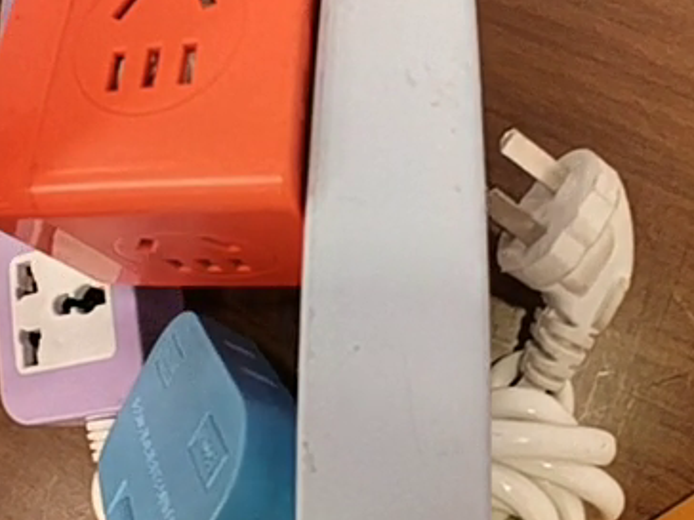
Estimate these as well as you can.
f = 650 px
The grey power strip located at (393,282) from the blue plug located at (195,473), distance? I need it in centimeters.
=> Roughly 5.1 cm
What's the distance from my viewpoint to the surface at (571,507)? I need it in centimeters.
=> Roughly 12.9 cm
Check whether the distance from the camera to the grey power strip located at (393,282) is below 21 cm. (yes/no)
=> Yes
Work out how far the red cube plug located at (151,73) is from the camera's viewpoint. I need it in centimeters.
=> Roughly 9.7 cm
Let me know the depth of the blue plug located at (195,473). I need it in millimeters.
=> Roughly 108 mm
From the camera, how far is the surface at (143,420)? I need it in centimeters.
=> Roughly 13.5 cm
